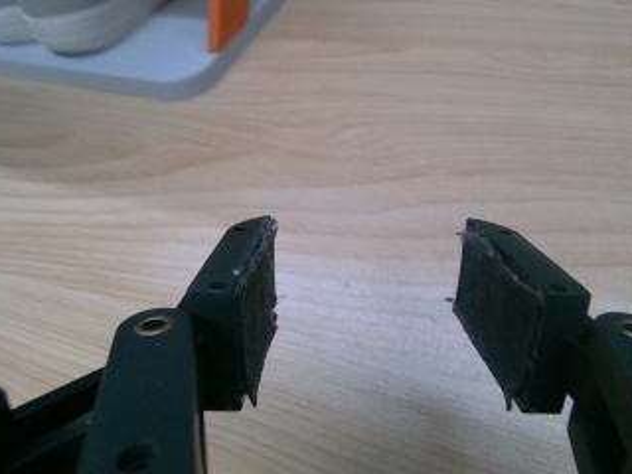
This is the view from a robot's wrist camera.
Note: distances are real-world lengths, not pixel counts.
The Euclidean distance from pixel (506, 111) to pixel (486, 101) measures 1.1 cm.
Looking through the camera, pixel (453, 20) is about 25.3 cm away.
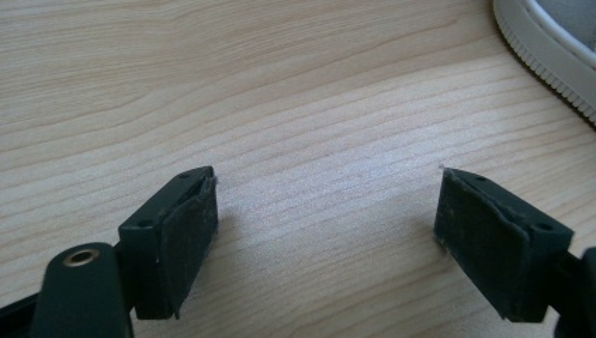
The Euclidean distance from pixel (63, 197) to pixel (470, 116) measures 16.1 cm.
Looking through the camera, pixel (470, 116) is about 12.7 cm away.
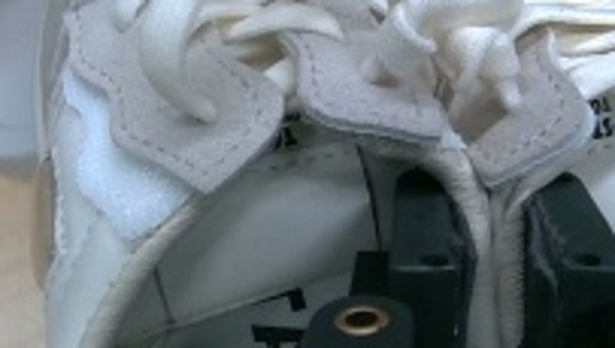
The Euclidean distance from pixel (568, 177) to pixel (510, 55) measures 2.0 cm.
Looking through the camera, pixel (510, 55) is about 9.7 cm away.
